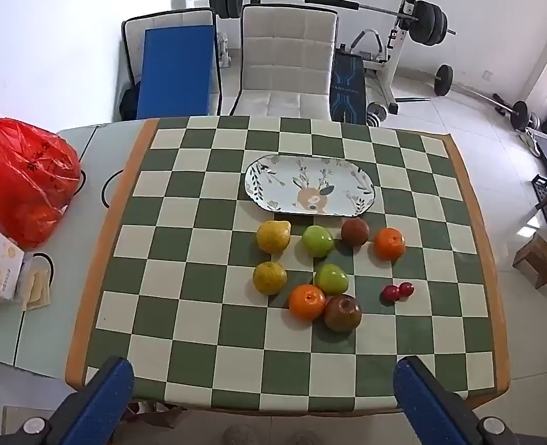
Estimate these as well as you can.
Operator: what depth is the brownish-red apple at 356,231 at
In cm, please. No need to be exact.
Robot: about 56 cm
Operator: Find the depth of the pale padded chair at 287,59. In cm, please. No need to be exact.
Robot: about 124 cm
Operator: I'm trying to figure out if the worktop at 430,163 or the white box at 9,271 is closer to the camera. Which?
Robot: the white box
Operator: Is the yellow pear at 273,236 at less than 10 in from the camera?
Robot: no
